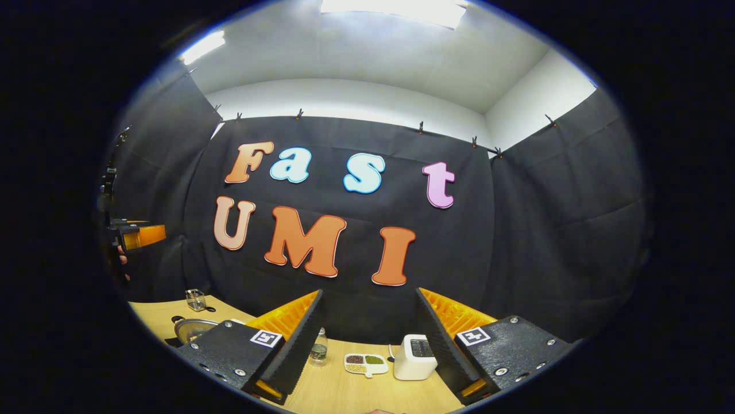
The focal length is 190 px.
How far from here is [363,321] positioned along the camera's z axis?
70.4cm

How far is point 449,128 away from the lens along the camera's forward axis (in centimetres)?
124.9

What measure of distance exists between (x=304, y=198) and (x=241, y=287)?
59.2 centimetres

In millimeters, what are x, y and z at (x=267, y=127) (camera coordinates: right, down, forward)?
(-564, -638, 860)

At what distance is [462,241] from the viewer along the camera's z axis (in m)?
0.761

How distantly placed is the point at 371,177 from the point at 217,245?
2.788 ft

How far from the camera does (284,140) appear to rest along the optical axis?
2.739 ft

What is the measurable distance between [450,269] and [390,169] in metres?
0.567

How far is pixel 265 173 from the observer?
799 millimetres

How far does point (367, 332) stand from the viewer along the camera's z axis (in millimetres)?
697

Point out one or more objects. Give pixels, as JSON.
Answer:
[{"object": "pale wooden table", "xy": [356, 394]}, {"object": "white box-shaped appliance", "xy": [414, 357]}, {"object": "small divided dish", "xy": [365, 363]}]

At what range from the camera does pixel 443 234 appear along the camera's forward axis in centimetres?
76.5

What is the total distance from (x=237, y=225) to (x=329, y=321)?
25.76 inches

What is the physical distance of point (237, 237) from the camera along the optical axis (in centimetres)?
75.0

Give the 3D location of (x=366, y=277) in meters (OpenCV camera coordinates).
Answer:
(0.007, 0.239, 0.732)
